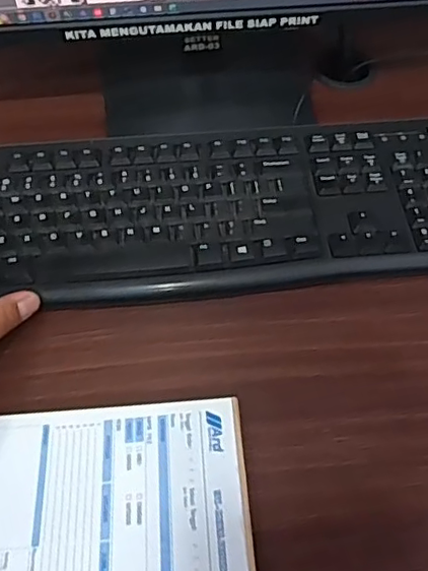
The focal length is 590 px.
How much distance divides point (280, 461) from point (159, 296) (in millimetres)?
137

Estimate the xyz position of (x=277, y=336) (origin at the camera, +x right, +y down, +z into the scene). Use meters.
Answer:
(0.044, 0.033, 0.417)

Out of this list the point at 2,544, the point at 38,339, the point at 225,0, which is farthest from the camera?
the point at 225,0

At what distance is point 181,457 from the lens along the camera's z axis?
370 millimetres

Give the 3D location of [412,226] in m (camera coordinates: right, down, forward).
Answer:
(0.149, -0.046, 0.445)

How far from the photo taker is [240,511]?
1.159 feet

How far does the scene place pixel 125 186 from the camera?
462 millimetres

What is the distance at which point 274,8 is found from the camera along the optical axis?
1.549ft

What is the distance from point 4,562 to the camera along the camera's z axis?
1.120 feet

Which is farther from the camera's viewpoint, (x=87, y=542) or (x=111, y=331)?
(x=111, y=331)

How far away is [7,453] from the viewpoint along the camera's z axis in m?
0.372

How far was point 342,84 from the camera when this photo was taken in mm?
566

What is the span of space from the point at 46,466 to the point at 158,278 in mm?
140

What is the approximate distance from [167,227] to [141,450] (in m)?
0.160

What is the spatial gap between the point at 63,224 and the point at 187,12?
202 mm

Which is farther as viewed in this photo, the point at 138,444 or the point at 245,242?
the point at 245,242

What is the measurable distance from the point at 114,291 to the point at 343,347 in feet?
0.540

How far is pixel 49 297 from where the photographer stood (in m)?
0.422

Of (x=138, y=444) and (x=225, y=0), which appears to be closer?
(x=138, y=444)

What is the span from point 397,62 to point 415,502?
1.379ft

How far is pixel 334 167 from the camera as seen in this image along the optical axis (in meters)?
0.472

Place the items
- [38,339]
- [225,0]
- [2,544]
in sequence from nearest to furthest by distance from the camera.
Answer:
[2,544]
[38,339]
[225,0]

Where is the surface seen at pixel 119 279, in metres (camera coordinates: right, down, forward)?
(-0.069, -0.006, 0.427)
